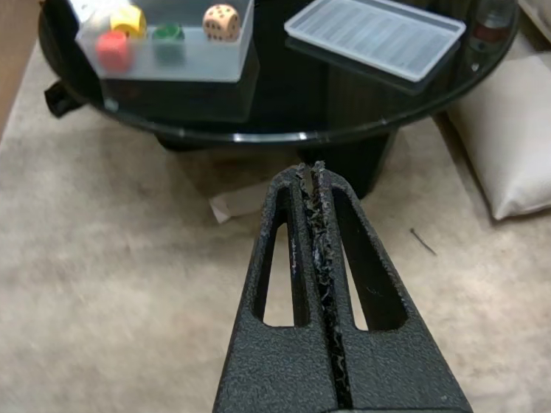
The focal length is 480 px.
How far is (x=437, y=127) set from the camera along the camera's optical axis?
4.141ft

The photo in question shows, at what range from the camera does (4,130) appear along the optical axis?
1340 millimetres

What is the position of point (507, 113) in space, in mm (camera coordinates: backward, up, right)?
(-1108, 216, 535)

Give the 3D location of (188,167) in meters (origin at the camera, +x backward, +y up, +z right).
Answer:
(-1.221, 0.101, -0.222)

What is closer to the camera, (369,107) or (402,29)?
(369,107)

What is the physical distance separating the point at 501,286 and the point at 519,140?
0.324m

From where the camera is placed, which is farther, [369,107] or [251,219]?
[251,219]

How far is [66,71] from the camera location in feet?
2.650

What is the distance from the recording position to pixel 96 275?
1.035m

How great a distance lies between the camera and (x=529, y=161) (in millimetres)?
1026

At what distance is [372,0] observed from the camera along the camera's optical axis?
0.883 meters

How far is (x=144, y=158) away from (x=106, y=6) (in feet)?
1.601

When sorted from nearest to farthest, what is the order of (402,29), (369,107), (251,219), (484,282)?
(369,107)
(402,29)
(484,282)
(251,219)

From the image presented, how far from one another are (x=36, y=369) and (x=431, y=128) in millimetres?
1070

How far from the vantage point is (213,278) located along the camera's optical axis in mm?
1023

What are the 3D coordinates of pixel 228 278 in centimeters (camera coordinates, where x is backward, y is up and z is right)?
(-102.2, -15.1, -10.0)

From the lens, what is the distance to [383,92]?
2.436 feet

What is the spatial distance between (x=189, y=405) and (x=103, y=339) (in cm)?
22.3

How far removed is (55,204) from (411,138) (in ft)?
2.986

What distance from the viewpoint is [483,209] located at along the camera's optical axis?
3.610 feet

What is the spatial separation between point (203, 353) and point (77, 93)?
0.526 metres

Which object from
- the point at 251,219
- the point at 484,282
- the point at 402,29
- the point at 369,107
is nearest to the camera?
the point at 369,107

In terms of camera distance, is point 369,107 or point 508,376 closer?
point 369,107
